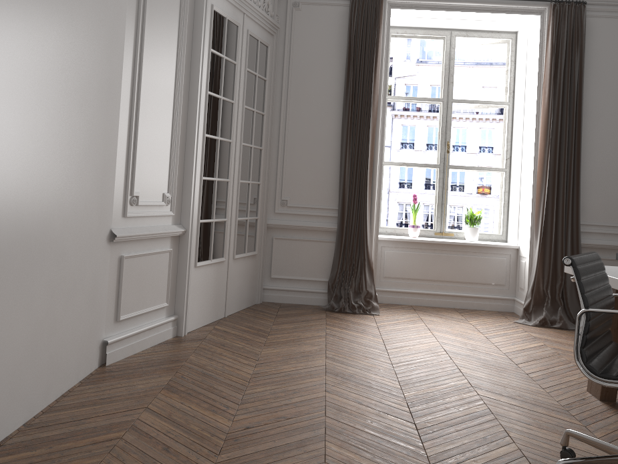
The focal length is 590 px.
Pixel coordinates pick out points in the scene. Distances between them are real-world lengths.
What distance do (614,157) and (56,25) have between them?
17.2 ft

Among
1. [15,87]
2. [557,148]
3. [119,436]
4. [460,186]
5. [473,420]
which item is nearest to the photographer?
[15,87]

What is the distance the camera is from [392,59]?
9.26m

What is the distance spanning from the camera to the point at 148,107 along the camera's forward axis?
3831 mm

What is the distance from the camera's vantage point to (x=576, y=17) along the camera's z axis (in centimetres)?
561

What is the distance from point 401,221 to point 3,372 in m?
7.51

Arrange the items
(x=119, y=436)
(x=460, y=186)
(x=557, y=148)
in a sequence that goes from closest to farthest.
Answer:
(x=119, y=436) → (x=557, y=148) → (x=460, y=186)

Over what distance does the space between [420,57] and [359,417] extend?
7.39m

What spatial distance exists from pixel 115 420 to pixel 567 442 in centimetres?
204

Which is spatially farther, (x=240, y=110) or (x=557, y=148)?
(x=557, y=148)

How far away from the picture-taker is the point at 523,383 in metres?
3.82

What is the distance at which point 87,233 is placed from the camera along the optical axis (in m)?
3.22

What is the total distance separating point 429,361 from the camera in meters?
4.19

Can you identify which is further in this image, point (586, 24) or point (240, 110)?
point (586, 24)

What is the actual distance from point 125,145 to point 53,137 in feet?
3.03

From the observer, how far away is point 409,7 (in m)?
5.76

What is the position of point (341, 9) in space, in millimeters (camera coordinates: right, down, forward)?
(332, -2243, 5778)

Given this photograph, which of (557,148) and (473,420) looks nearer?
(473,420)

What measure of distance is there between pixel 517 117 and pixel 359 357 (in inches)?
139

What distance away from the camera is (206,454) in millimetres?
2547

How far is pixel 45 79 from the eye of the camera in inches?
102

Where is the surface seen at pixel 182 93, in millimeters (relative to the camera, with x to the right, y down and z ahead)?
(-919, -997, 4188)

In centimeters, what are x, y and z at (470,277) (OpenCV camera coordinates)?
(168, 46, 626)
